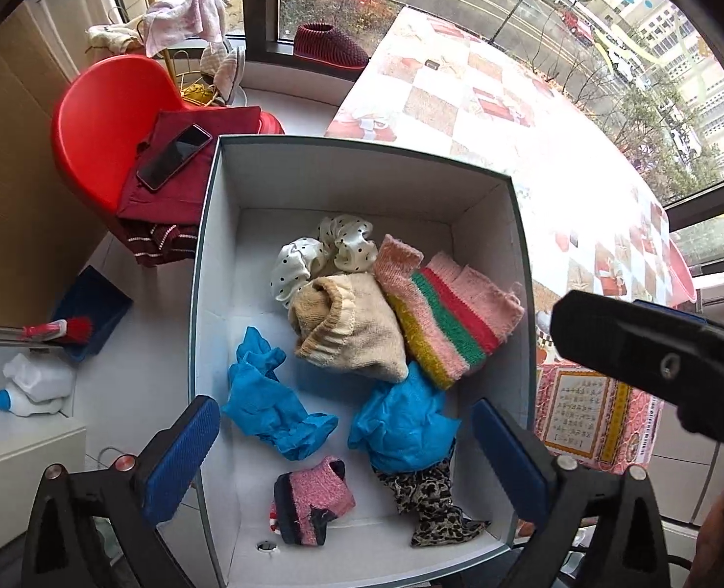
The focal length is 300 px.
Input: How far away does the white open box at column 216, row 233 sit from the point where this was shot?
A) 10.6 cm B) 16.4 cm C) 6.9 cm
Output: B
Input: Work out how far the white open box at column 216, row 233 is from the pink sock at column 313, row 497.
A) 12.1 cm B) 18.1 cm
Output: B
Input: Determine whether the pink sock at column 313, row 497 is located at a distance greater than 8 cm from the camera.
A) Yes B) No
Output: A
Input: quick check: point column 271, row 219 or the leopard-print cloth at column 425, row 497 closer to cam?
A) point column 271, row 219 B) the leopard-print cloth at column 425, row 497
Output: B
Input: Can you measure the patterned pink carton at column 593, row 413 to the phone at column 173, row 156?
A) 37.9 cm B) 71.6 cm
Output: B
